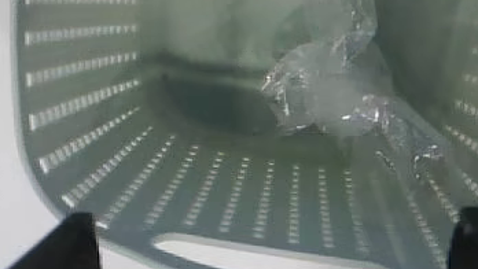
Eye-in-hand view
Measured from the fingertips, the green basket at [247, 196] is 4.4 in away.
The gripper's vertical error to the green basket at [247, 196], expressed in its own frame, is 2.2 in down.
